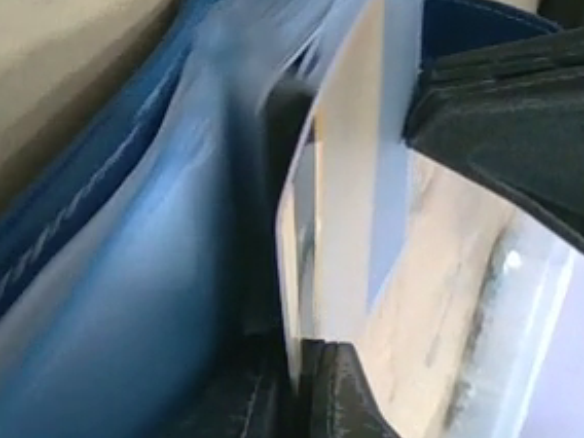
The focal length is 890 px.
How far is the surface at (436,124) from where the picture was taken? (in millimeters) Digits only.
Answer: 171
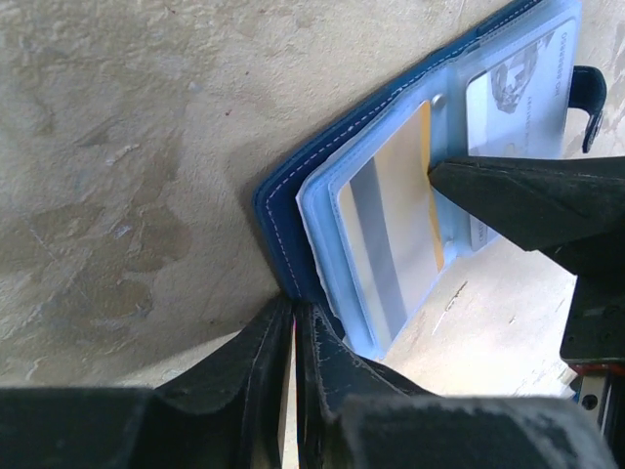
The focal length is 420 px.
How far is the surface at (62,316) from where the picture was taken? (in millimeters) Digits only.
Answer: 105
